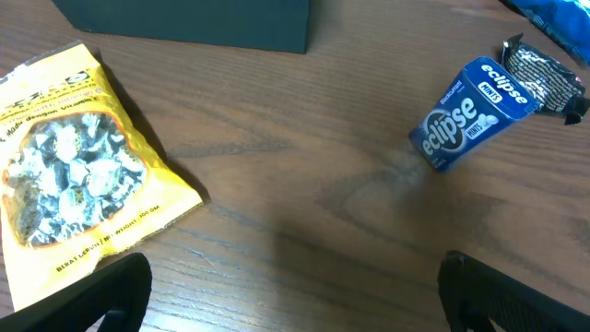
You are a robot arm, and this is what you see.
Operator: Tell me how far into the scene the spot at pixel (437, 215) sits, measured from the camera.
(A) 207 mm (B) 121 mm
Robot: (A) 207 mm
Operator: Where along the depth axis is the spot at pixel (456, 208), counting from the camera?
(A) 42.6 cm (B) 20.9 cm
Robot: (B) 20.9 cm
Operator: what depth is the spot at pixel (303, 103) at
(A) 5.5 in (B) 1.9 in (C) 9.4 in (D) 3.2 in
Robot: (C) 9.4 in
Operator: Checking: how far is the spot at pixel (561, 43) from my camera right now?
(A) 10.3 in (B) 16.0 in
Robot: (A) 10.3 in
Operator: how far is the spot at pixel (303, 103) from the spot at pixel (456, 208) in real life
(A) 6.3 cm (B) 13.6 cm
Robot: (B) 13.6 cm
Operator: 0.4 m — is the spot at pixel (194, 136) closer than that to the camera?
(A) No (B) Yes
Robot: (B) Yes
